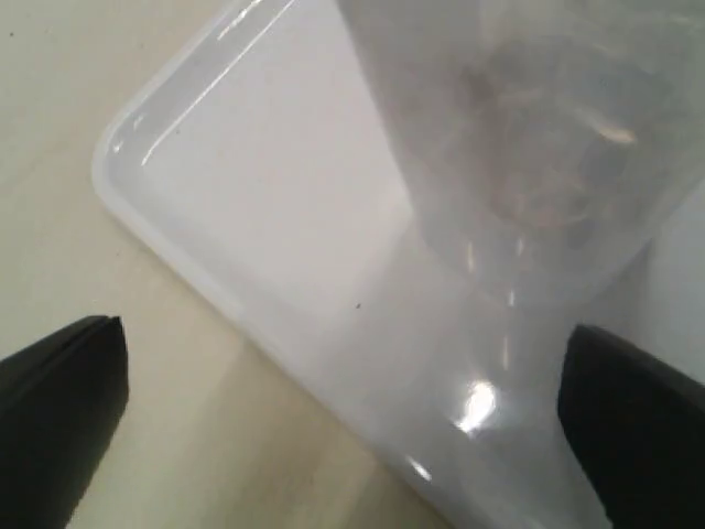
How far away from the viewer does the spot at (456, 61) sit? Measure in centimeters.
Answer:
19.3 cm
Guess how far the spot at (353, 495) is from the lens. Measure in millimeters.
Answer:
146 mm
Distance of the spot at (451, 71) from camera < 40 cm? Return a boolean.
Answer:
true
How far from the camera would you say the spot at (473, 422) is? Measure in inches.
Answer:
5.7 in
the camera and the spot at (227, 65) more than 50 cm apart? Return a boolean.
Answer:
false
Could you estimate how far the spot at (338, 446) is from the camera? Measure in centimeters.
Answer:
15.2 cm
